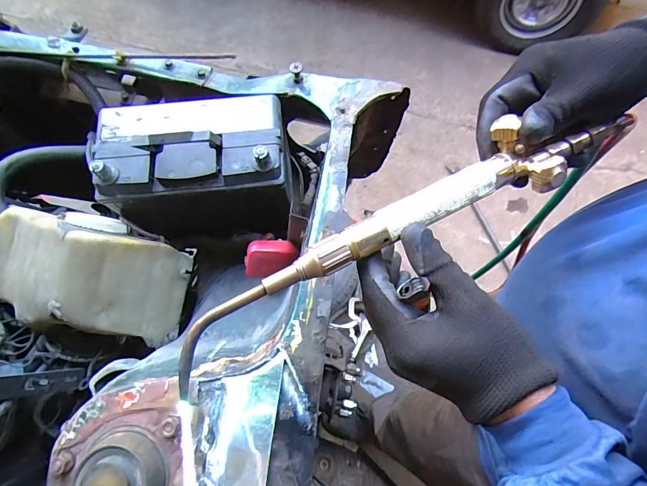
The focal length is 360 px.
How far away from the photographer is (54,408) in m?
0.54

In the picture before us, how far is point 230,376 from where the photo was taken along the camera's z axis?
32.5 centimetres

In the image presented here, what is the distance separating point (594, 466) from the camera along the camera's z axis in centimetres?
20.5

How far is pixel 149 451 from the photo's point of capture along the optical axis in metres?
0.30

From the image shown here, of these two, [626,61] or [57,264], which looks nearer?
[626,61]

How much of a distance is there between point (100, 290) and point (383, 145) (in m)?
0.47

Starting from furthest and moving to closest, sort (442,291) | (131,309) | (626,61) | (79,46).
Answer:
1. (79,46)
2. (131,309)
3. (626,61)
4. (442,291)

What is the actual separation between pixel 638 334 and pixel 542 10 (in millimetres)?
2320

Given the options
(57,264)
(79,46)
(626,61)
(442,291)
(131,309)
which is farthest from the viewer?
(79,46)

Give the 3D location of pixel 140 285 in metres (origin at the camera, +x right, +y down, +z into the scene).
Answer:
(-0.231, 0.054, 0.456)

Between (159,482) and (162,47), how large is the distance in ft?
6.35

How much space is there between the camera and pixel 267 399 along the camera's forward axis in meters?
0.32

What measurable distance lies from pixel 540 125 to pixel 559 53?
7.5 centimetres

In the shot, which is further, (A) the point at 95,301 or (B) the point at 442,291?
(A) the point at 95,301

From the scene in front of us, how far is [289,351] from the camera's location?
328mm

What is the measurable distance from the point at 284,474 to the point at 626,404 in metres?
0.26

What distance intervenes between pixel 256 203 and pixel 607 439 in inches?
16.45

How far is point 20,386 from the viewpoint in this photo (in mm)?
443

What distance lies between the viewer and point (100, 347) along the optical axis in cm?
53.3

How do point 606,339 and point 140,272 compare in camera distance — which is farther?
point 140,272

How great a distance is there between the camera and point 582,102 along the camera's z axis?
0.921ft

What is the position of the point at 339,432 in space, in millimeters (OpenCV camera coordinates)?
(51, 600, 1148)

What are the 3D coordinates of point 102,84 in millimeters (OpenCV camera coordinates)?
(-352, -252, 575)
